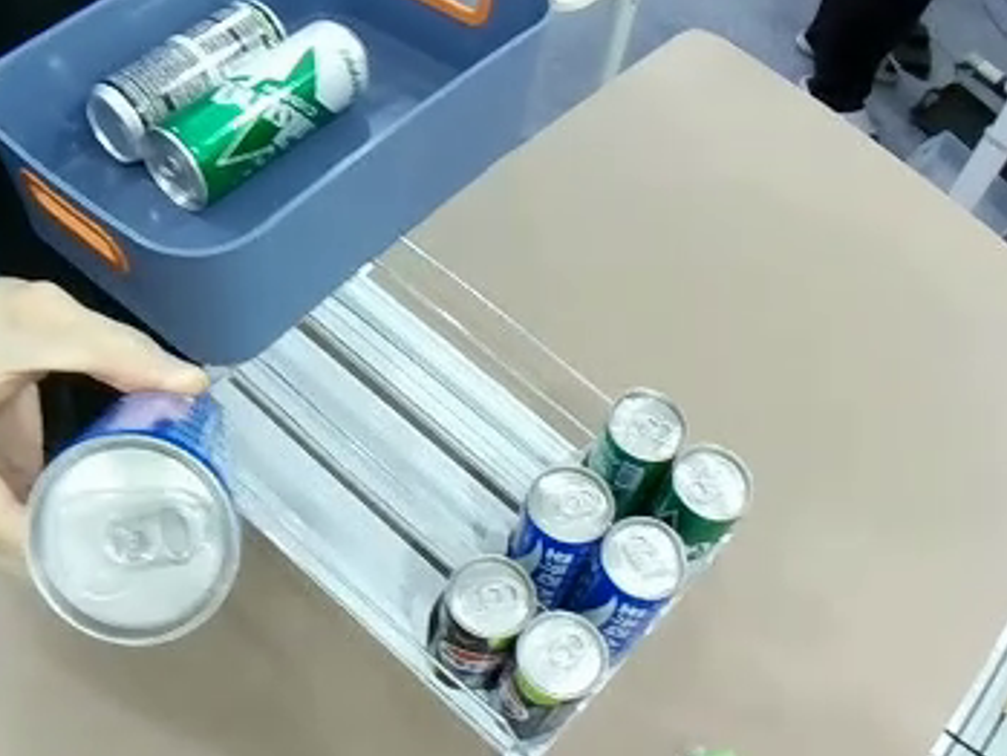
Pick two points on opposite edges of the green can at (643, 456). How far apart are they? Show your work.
Actual span: about 4.6 cm
Edge pixels: (602, 435), (668, 470)
Apparent span = sqrt((668 - 602)^2 + (470 - 435)^2) = 75 px
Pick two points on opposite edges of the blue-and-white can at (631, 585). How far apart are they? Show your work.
Actual span: about 4.9 cm
Edge pixels: (598, 556), (661, 611)
Apparent span = sqrt((661 - 598)^2 + (611 - 556)^2) = 84 px
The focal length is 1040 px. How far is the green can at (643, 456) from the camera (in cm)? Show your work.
Depth = focal length * actual span / apparent span = 1040 * 4.6 / 75 = 63.8 cm
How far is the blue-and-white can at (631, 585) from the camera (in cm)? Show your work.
Depth = focal length * actual span / apparent span = 1040 * 4.9 / 84 = 60.7 cm
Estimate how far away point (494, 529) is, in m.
0.74
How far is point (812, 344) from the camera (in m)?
0.84
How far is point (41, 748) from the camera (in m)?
0.65
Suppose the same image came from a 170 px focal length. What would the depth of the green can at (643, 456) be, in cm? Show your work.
Depth = focal length * actual span / apparent span = 170 * 4.6 / 75 = 10.4 cm
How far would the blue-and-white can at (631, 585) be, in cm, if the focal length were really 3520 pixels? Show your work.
Depth = focal length * actual span / apparent span = 3520 * 4.9 / 84 = 205.3 cm
